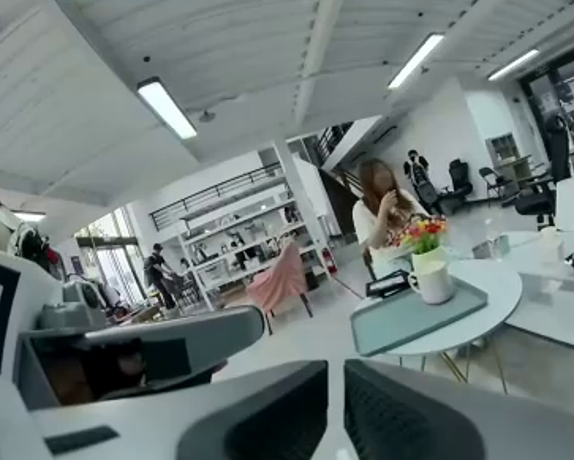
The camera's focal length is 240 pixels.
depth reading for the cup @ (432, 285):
0.50 metres
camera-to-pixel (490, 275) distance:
0.49 metres
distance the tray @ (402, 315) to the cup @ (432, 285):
0.11 metres
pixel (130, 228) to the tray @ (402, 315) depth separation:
4.86 metres
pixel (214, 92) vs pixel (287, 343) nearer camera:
pixel (287, 343)
